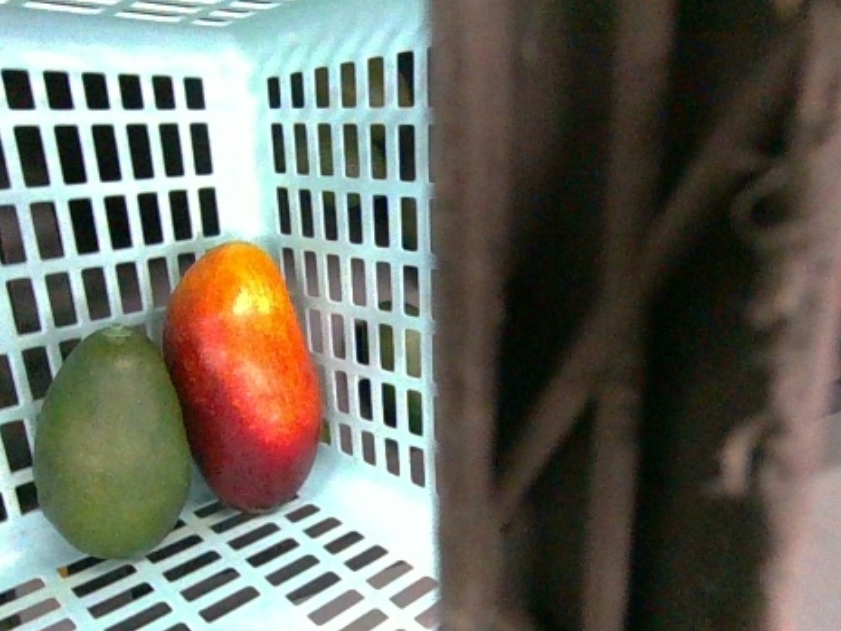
object length the avocado (inches): 3.4
the avocado depth from viewpoint (inches): 10.4
